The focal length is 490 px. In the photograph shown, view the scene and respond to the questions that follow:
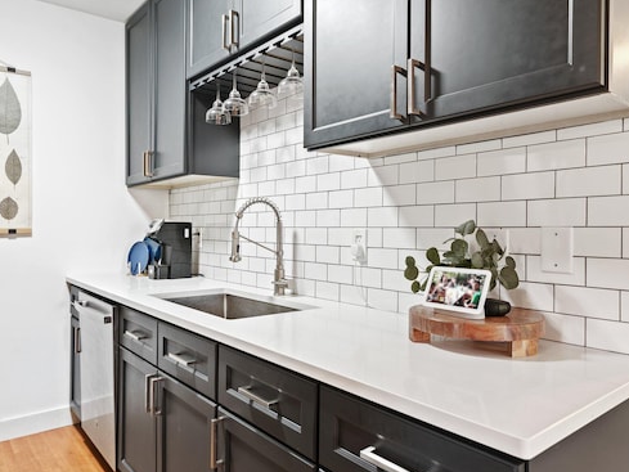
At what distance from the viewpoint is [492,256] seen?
1.30 meters

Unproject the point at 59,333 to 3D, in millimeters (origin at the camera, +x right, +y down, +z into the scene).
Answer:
(-1548, 594, 2852)

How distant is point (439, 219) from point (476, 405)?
0.82 meters

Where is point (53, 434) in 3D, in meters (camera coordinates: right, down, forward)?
(-1.52, 1.15, 2.72)

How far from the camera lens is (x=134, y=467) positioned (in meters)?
1.98

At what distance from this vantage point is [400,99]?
1278mm

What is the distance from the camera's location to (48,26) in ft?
9.18

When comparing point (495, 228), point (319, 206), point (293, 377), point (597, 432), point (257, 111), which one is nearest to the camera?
point (597, 432)

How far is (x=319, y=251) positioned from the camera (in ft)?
6.67

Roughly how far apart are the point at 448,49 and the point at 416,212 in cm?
59

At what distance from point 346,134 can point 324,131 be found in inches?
3.8

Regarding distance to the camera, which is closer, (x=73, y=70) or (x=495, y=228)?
(x=495, y=228)

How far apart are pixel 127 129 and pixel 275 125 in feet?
4.18

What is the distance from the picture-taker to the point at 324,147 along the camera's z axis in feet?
5.06

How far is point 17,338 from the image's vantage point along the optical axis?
2697mm

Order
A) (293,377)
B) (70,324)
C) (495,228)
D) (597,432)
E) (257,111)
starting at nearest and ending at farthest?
(597,432)
(293,377)
(495,228)
(257,111)
(70,324)

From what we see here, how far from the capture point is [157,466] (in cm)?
175

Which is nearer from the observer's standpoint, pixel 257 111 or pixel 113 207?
pixel 257 111

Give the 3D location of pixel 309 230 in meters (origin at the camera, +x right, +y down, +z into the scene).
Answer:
(-0.02, -0.02, 2.08)

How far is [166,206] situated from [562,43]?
9.00 ft

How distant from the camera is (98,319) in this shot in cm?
226

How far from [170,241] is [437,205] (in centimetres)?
167

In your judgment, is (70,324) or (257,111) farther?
(70,324)
